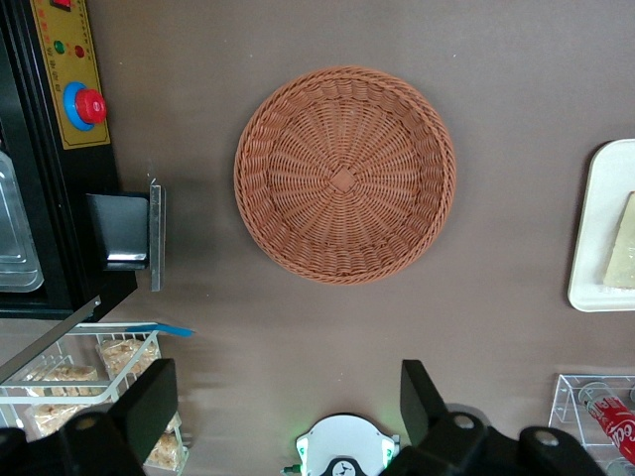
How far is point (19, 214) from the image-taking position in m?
0.495

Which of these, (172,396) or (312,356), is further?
(312,356)

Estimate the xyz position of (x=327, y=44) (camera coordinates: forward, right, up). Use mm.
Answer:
(503, 10, 262)

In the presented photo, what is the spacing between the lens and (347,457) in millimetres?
636

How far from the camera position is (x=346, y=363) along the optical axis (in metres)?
0.685

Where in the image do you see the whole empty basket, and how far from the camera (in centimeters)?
(346, 174), 54.7 centimeters

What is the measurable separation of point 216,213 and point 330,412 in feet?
1.417

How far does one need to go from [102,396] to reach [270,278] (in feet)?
0.947

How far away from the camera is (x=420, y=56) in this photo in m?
0.501

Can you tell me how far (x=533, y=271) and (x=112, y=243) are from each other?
633 millimetres

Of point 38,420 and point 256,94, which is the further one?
point 38,420

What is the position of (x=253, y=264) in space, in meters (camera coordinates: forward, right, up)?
(0.627, -0.108, -0.034)

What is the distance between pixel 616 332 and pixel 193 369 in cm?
73.1

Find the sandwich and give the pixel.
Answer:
(620, 253)

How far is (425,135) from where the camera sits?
496mm

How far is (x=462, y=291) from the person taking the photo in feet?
2.027

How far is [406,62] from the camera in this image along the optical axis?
0.505 meters

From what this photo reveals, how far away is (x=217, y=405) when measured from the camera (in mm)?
742

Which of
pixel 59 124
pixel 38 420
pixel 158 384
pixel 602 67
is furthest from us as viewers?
pixel 38 420
